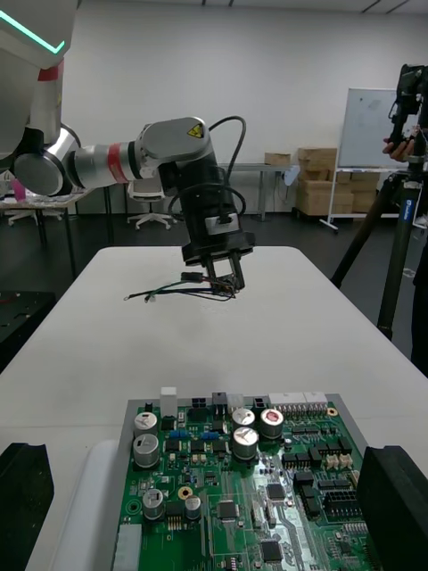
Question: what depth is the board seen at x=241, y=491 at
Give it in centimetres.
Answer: 23.3 cm.

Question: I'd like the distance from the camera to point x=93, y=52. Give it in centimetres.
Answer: 466.2 cm.

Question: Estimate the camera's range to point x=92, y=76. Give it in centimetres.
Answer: 475.8 cm.

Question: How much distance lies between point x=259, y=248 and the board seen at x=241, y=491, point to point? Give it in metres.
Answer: 1.129 m.

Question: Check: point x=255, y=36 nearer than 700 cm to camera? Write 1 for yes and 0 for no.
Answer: 1

